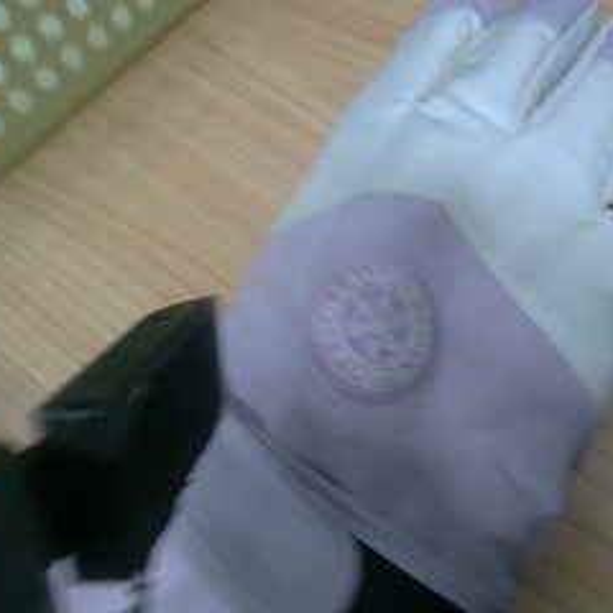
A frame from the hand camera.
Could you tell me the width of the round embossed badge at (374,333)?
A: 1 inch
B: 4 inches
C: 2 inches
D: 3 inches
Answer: A
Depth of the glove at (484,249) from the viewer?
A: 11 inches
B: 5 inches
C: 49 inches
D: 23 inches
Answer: B
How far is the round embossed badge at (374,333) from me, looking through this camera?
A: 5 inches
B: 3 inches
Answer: A
